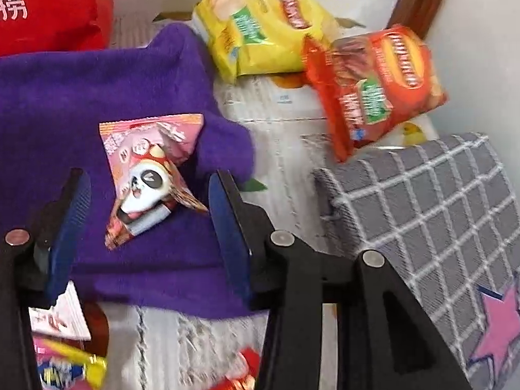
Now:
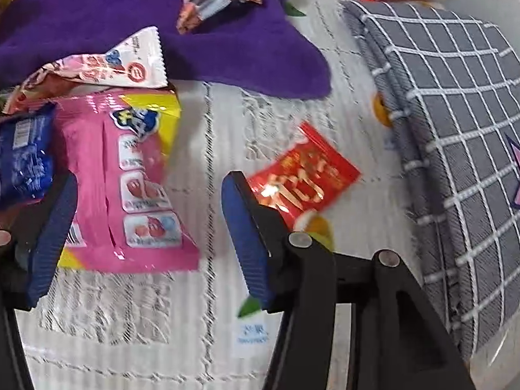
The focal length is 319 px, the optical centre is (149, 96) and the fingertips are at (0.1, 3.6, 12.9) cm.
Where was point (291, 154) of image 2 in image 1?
[225, 388]
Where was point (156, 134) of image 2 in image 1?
[84, 380]
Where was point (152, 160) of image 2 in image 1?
out of view
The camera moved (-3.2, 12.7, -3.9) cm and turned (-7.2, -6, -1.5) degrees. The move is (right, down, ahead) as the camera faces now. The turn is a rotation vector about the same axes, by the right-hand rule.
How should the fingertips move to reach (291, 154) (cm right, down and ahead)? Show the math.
Match in image 1: (225, 388)
Lens distortion: too large to triangulate
Depth by eye ≈ 18.3 cm
Right of the camera ≈ 8.9 cm
Down from the camera ≈ 3.6 cm
From the fingertips = (right, down, depth) − fingertips = (8.9, 3.6, 18.3) − (0.1, 3.6, 12.9) = (8.8, 0.0, 5.4) cm
Between the fingers? no
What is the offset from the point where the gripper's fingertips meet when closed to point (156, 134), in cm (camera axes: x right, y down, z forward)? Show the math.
Match in image 1: (84, 380)
Lens distortion: too large to triangulate
Depth by eye ≈ 19.2 cm
Right of the camera = (x − centre x) × depth ÷ focal length = (156 − 149) × 19.2 ÷ 319 = 0.4 cm
Down from the camera = (y − centre y) × depth ÷ focal length = (134 − 96) × 19.2 ÷ 319 = 2.3 cm
From the fingertips = (right, down, depth) − fingertips = (0.4, 2.3, 19.2) − (0.1, 3.6, 12.9) = (0.3, -1.3, 6.3) cm
Between the fingers? no
